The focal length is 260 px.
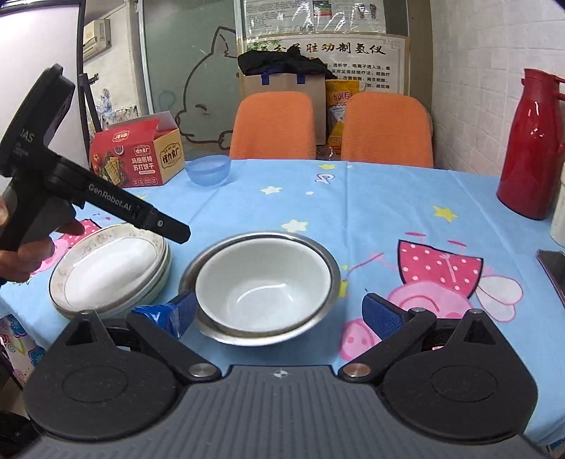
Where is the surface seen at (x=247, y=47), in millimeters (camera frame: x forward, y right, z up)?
(1240, -203, 1041)

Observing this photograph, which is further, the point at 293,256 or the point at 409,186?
the point at 409,186

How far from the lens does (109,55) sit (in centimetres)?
142.7

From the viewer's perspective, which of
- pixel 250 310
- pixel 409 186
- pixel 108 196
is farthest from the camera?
pixel 409 186

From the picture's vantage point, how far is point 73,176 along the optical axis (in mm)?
148

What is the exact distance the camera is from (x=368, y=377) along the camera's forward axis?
5.4 cm

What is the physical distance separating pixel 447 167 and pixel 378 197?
80.4 centimetres

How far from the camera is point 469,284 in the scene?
25.6 centimetres

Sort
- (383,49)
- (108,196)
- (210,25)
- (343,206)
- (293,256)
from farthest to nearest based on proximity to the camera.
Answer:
(210,25), (383,49), (343,206), (293,256), (108,196)

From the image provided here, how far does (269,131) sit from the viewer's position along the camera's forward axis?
100.3 centimetres

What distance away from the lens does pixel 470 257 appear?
29.5 cm

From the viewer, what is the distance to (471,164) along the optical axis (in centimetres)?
73.9

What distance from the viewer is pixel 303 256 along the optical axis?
24.3 cm

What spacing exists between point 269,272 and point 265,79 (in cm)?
119.2

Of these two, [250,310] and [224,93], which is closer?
[250,310]

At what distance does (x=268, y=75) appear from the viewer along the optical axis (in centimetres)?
114.5

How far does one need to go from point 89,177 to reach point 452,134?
120.2 cm

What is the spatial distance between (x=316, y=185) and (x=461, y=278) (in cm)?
31.9

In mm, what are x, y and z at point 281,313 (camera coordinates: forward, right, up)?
(221, -1, -73)

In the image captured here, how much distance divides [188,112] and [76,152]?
3.427 feet

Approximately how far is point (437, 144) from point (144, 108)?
1.949 m

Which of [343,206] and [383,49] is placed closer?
[343,206]

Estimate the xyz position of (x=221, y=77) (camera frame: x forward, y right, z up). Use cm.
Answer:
(140.7, -37.4, 94.1)
